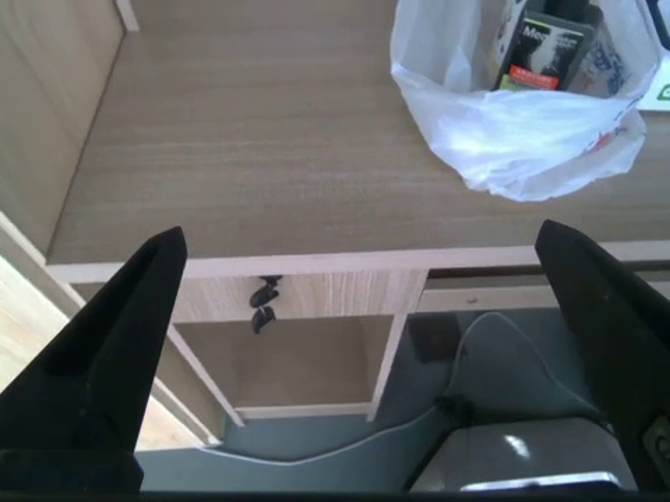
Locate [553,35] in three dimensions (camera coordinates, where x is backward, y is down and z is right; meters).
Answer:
(-0.394, -0.179, 0.181)

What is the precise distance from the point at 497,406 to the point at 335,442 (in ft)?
1.165

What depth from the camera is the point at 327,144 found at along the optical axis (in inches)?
17.22

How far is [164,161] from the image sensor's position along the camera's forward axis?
0.422 meters

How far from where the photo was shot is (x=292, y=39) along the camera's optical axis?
53.5 centimetres

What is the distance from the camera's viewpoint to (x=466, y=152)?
37.5 centimetres

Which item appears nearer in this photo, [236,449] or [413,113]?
[413,113]

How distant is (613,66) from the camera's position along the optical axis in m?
0.419

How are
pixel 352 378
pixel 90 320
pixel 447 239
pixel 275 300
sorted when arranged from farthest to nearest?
1. pixel 352 378
2. pixel 275 300
3. pixel 447 239
4. pixel 90 320

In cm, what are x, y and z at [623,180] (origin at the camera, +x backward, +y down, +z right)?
(-42.1, -6.2, 25.6)

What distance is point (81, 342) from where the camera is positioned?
87 millimetres

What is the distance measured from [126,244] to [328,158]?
7.50 inches

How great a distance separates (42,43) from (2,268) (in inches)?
7.37

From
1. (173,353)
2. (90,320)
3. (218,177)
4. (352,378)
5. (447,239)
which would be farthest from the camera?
(352,378)

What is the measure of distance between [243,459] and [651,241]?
0.821 m

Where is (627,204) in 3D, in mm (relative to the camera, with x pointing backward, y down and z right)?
(-405, -40, 250)

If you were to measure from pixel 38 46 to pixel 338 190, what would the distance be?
271 mm

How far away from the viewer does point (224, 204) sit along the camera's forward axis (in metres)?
0.394

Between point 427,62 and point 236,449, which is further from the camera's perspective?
point 236,449

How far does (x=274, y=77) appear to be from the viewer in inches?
19.43

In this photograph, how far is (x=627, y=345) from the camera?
0.094 m

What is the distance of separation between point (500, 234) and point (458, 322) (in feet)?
2.518

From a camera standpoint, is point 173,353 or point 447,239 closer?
point 447,239
